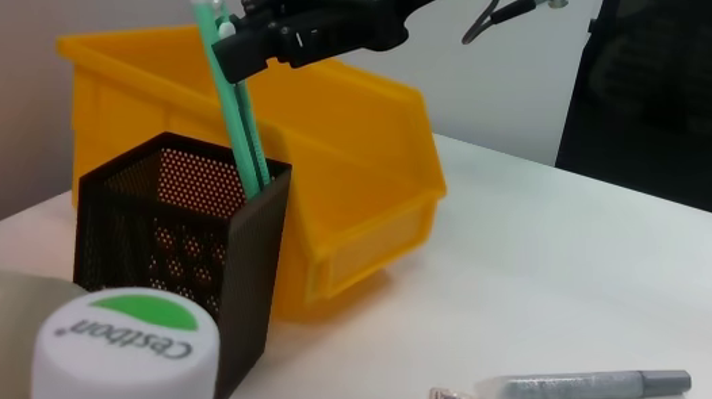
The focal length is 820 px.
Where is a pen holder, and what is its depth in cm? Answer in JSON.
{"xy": [168, 222], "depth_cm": 35.2}
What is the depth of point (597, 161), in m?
1.771
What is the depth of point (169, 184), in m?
0.425
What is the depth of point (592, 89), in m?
2.114
